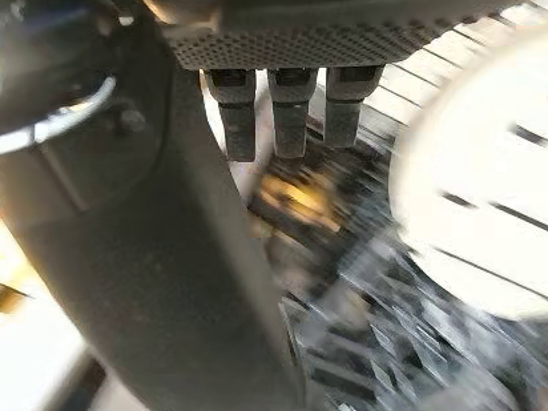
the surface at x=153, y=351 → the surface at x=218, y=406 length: 2.2 centimetres
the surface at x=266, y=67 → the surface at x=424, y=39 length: 2.6 centimetres
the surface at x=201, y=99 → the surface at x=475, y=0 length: 3.7 centimetres
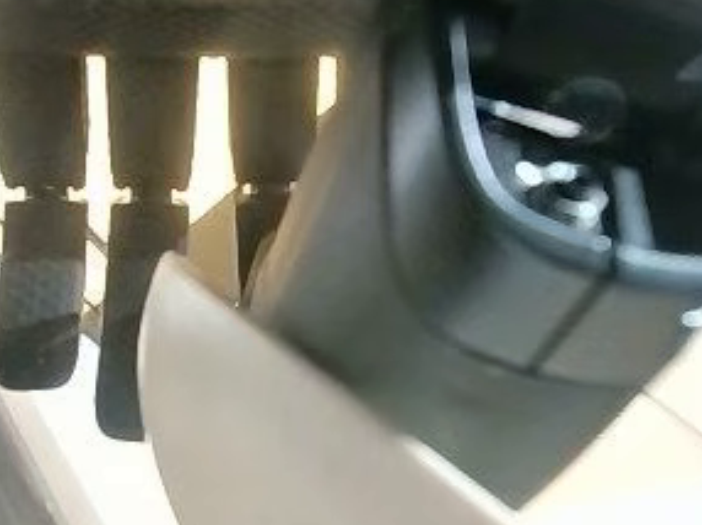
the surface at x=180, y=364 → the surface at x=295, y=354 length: 1.8 centimetres
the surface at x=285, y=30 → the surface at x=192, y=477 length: 4.8 centimetres
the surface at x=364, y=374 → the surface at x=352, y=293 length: 0.7 centimetres
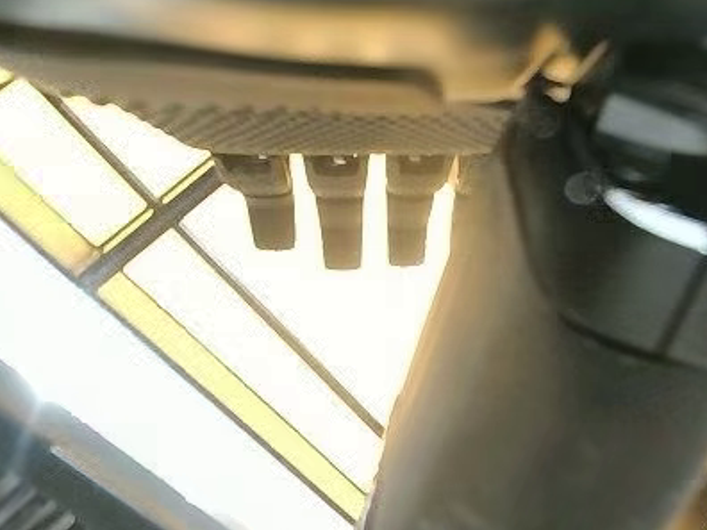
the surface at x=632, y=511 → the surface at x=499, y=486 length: 1.5 centimetres
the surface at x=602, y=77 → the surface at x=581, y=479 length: 4.4 centimetres
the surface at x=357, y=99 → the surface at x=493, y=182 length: 1.8 centimetres
